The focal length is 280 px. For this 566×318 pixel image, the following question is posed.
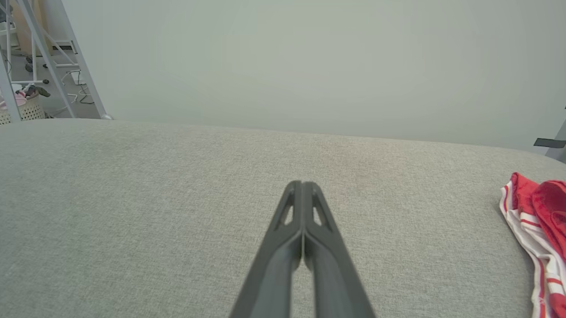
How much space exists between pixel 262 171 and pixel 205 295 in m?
0.174

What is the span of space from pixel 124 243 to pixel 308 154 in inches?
9.95

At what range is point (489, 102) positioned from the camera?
579 millimetres

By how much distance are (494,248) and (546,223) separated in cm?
5.2

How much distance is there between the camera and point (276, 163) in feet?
1.251

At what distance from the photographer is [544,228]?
0.244m

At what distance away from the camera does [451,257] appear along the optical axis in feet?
0.815

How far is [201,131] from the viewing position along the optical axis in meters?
0.489

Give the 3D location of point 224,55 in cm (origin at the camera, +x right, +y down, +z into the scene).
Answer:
(-13.9, -24.6, 66.3)

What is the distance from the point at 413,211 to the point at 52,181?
0.449m

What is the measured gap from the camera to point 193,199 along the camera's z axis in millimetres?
321

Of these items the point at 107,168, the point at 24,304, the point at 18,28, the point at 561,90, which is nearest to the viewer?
the point at 24,304

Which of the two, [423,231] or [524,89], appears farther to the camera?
[524,89]

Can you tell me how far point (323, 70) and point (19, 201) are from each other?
56.5 cm

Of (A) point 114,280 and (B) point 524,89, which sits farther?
(B) point 524,89

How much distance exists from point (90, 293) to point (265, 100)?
552 millimetres

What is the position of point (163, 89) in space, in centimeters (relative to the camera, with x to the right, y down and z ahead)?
(-32.5, -18.8, 76.0)

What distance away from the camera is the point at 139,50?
0.709m

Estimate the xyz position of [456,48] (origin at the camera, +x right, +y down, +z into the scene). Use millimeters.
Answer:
(347, -221, 539)

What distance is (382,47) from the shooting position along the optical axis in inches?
22.48

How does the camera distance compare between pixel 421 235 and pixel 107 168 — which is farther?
pixel 107 168

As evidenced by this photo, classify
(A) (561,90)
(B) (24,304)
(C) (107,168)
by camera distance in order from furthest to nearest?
1. (A) (561,90)
2. (C) (107,168)
3. (B) (24,304)

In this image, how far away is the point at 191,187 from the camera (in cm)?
33.9
